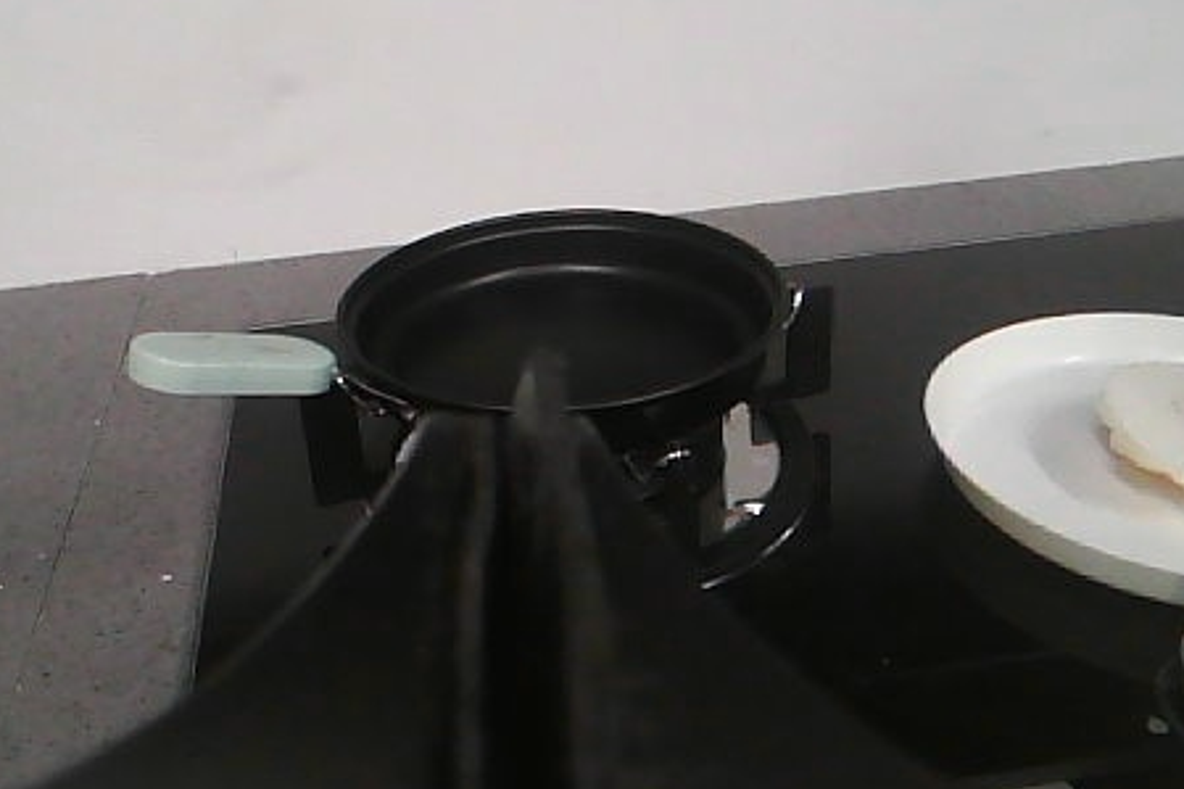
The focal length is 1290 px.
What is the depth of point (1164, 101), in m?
0.808
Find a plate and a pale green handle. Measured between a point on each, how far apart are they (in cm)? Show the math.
Plate: at (1011, 397), depth ≈ 54.1 cm
Pale green handle: at (167, 362), depth ≈ 38.7 cm
Gap across the image ≈ 31.1 cm
Depth gap = 54.1 - 38.7 = 15.4 cm
Total distance = sqrt(gap across the image^2 + depth gap^2) = sqrt(31.1^2 + 15.4^2) = 34.7 cm
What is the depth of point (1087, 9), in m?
0.774
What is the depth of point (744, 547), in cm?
46.4
